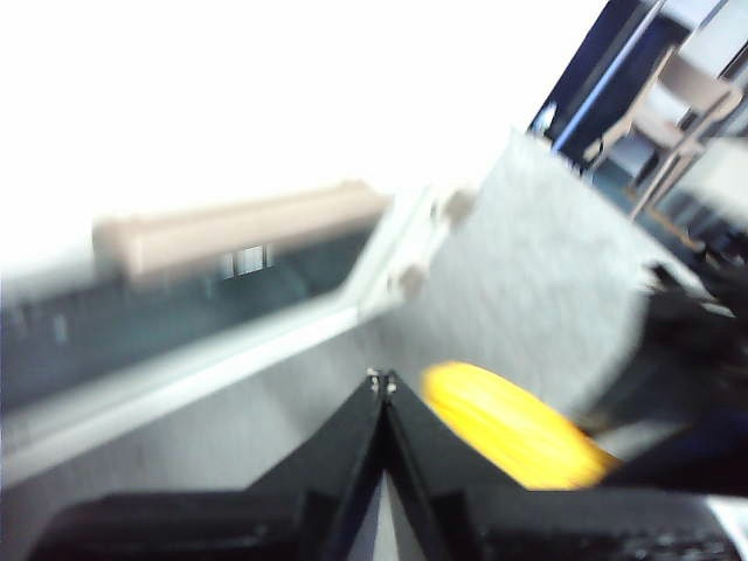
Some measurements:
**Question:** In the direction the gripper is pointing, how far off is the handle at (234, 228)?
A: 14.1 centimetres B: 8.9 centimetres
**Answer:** B: 8.9 centimetres

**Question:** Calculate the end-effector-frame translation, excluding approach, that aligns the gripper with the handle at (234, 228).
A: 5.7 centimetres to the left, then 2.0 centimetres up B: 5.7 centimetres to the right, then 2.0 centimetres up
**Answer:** A: 5.7 centimetres to the left, then 2.0 centimetres up

